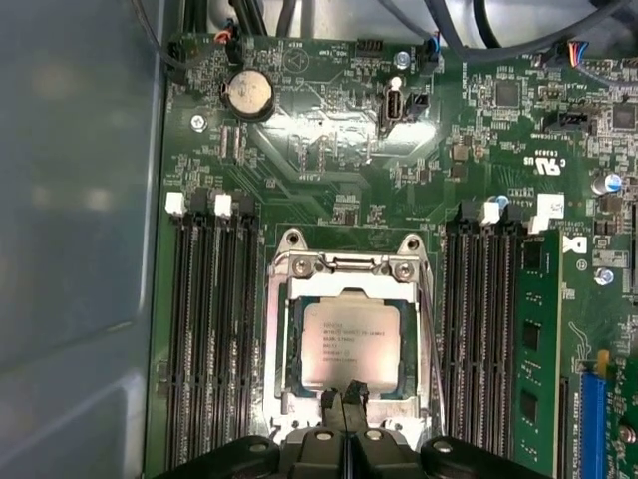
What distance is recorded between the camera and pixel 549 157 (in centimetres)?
19.0

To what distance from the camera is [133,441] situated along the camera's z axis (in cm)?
17.7

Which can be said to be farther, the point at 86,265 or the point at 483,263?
the point at 483,263

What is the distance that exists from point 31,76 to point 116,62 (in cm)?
4.9

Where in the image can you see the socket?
[283, 299]

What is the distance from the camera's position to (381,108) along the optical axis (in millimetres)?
186

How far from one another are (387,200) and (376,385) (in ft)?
0.278

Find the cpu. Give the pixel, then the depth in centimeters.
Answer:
(350, 342), 17.5 centimeters

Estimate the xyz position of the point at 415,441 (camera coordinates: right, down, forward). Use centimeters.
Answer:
(4.5, 9.1, 18.2)

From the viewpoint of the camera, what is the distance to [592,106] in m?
0.191

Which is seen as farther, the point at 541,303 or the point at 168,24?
the point at 168,24

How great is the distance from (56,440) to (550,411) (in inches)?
6.95

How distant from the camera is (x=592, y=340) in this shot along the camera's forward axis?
187 mm

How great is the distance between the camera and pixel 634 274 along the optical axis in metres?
0.187

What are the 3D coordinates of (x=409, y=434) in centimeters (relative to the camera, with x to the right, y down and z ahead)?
(4.2, 8.8, 18.2)

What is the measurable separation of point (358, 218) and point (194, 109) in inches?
3.65

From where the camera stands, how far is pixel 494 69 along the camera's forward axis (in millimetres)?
191

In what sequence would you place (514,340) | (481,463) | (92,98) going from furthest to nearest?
1. (514,340)
2. (92,98)
3. (481,463)

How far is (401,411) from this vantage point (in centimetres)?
18.0
